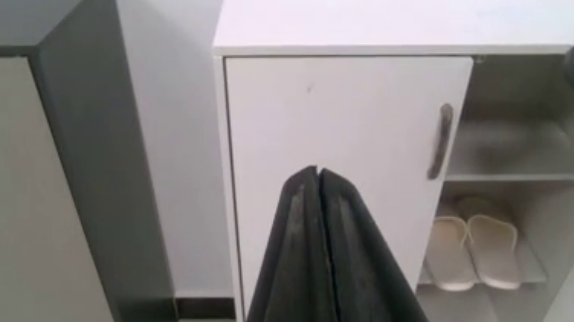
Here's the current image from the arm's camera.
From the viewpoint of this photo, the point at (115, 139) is 66.0 cm away.
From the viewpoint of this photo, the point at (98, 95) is 60.5 cm away.
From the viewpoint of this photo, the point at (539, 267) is 74.1 cm away.
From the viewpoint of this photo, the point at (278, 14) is 52.5 cm away.
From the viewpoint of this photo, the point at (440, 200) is 84.2 cm away.
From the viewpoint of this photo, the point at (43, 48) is 46.9 cm away.
